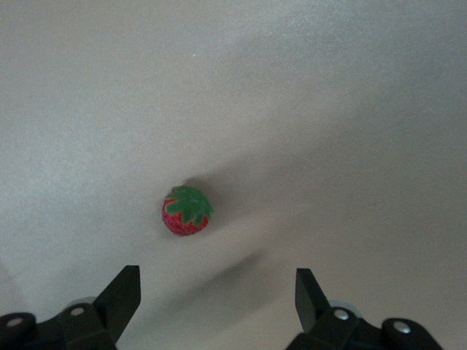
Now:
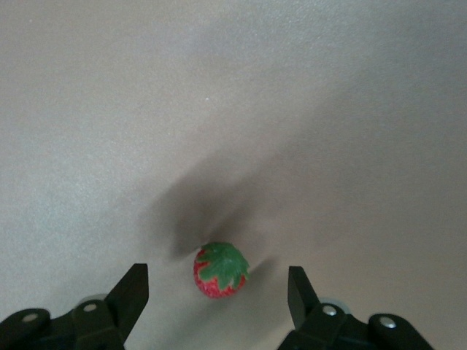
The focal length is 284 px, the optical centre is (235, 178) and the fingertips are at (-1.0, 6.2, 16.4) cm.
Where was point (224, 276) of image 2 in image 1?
[188, 212]
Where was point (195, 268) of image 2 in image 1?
[163, 204]
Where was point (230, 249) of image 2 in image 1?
[197, 192]
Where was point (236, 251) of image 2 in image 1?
[202, 195]
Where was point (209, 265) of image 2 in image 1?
[176, 202]
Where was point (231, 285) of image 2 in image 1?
[193, 221]
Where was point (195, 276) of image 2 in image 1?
[163, 211]
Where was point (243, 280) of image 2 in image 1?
[205, 221]
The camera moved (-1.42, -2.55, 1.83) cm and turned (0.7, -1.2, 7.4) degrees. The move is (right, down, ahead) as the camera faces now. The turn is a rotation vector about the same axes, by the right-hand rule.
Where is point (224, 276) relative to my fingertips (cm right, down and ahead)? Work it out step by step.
Same point in image 1: (188, 212)
Lens distortion: small
Corrected for the turn = (188, 212) rotated by (-0.7, 1.2, -7.4) degrees = (199, 221)
Disparity in y = 221 - 276 = -55 px
Pixels from centre = 221 - 178 = 43 px
Depth = (focal length · move down - pixels from centre · move ahead) / disparity = (284 · (-2.55) - 43 · 1.83) / (-55) = (-724.2 - 78.69) / (-55) = -802.89 / (-55) = 14.6 cm
Right of the camera = (x - centre x) · depth / focal length = (224 - 235) · 14.6 / 284 = -0.6 cm
Down from the camera = (y - centre y) · depth / focal length = (276 - 178) · 14.6 / 284 = 5.0 cm
Offset = (right, down, depth) - fingertips = (-0.6, 5.0, 14.6) - (-1.0, 6.2, 16.4) = (0.4, -1.2, -1.8) cm
Between the fingers? maybe
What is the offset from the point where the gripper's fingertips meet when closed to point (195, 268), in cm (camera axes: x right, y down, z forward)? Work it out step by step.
Same point in image 1: (163, 204)
Lens distortion: small
Corrected for the turn = (163, 204) rotated by (-0.7, 1.2, -7.4) degrees = (173, 216)
Disparity in y = 216 - 268 = -52 px
Pixels from centre = 216 - 178 = 38 px
Depth = (focal length · move down - pixels from centre · move ahead) / disparity = (284 · (-2.55) - 38 · 1.83) / (-52) = (-724.2 - 69.54) / (-52) = -793.74 / (-52) = 15.3 cm
Right of the camera = (x - centre x) · depth / focal length = (195 - 235) · 15.3 / 284 = -2.2 cm
Down from the camera = (y - centre y) · depth / focal length = (268 - 178) · 15.3 / 284 = 4.8 cm
Offset = (right, down, depth) - fingertips = (-2.2, 4.8, 15.3) - (-1.0, 6.2, 16.4) = (-1.2, -1.4, -1.1) cm
Between the fingers? maybe
